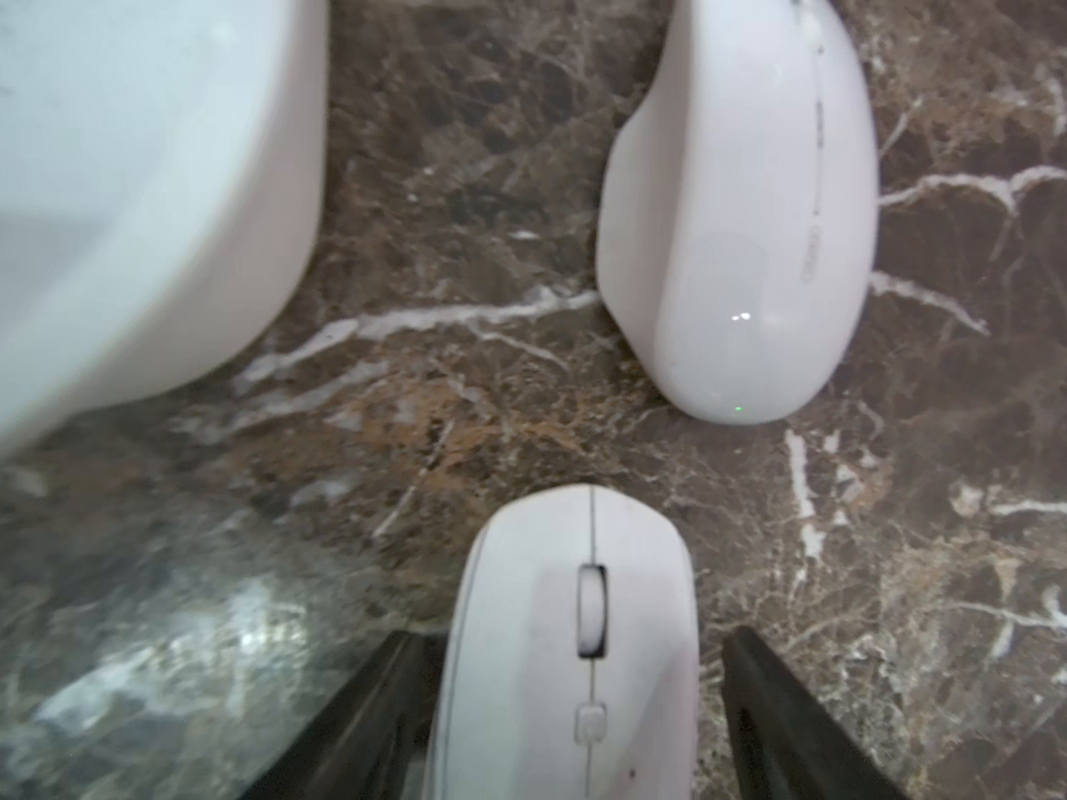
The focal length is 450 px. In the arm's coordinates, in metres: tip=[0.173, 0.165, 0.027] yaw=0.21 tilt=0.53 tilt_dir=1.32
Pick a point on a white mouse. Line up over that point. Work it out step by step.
White mouse: pixel (553, 729)
Where the gripper would land: (569, 657)
Offset right in the picture: about -0.005 m
Offset up in the picture: about -0.009 m
Picture right, in the arm's axes = (cos(yaw), sin(yaw)) = (cos(0.21), sin(0.21)) = (0.978, 0.208)
Picture up, in the arm's axes = (-sin(yaw), cos(yaw)) = (-0.208, 0.978)
Move = offset right * picture right + offset up * picture up = -0.005 * (0.978, 0.208) + (-0.009) * (-0.208, 0.978) = (-0.003, -0.010) m
New position = tip + move = (0.173, 0.165) + (-0.003, -0.010) = (0.170, 0.155) m
Length of the move = sqrt((-0.003)^2 + (-0.010)^2) = 0.010 m
Lined up before moving (within 0.02 m)? 0.010 < 0.02, so yes
